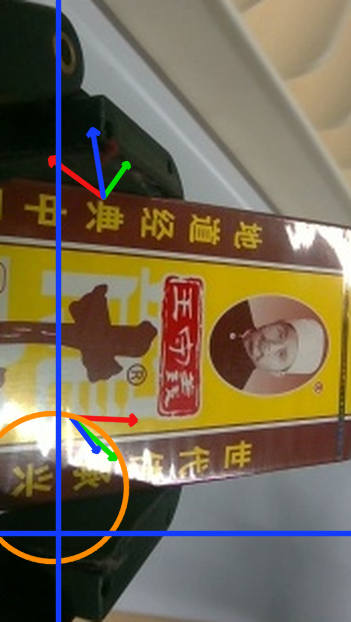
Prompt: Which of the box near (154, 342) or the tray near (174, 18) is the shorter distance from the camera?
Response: The box.

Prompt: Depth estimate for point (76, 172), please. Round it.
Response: 7 centimetres.

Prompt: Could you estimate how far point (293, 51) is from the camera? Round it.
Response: 15 centimetres.

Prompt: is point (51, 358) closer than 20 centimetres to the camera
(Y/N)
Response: Y.

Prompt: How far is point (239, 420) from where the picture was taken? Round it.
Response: 9 centimetres.

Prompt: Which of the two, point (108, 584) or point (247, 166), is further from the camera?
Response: Point (247, 166).

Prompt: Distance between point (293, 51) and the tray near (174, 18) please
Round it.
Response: 4 centimetres.

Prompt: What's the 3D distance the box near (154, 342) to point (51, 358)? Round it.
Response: 2 centimetres.

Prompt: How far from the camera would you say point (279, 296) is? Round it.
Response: 9 centimetres.

